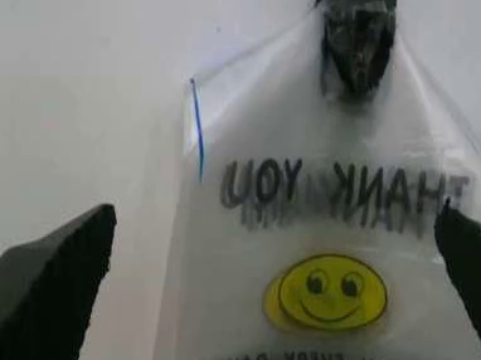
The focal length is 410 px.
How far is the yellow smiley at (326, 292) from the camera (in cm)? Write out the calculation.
True size ≈ 12.0 cm
Endpoints: (266, 292), (385, 292)
Apparent size = 385 − 266 = 119 px
Depth = focal length × true size / apparent size = 410 × 12.0 / 119 = 41.3 cm
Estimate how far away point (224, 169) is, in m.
0.340
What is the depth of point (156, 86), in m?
0.368
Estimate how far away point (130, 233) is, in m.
0.392
